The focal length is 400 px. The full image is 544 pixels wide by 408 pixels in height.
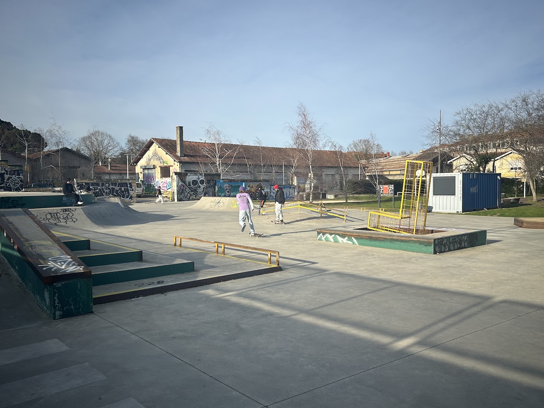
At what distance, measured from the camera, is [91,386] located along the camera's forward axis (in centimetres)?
365

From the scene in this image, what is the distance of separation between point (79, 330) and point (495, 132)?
36043mm

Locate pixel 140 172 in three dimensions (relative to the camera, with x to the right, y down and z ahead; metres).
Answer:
(-19.42, -4.62, 59.25)

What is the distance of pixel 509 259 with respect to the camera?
989 centimetres

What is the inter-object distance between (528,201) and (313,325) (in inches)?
1340

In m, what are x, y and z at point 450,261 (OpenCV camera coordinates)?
(4.30, 1.40, 9.69)

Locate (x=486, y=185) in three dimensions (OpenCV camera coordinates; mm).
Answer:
(14194, -1220, 26657)

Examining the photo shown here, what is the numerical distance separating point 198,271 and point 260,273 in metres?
1.30

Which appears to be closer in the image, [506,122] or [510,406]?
[510,406]

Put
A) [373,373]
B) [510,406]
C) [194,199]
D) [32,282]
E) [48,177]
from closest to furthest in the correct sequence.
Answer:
1. [510,406]
2. [373,373]
3. [32,282]
4. [194,199]
5. [48,177]

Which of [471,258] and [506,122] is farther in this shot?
[506,122]

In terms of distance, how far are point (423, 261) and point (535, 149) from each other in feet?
78.7

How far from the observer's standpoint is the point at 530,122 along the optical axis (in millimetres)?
30154

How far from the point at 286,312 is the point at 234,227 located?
40.0ft

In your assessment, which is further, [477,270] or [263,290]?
[477,270]

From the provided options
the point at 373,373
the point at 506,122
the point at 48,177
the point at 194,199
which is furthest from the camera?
the point at 48,177

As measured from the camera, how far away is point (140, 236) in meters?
14.8

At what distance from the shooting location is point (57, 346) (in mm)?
4637

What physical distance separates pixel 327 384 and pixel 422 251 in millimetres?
8047

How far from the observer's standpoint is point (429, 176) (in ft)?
36.4

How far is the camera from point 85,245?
30.1ft

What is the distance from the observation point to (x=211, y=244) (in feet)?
41.9

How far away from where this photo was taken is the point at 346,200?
33508 millimetres
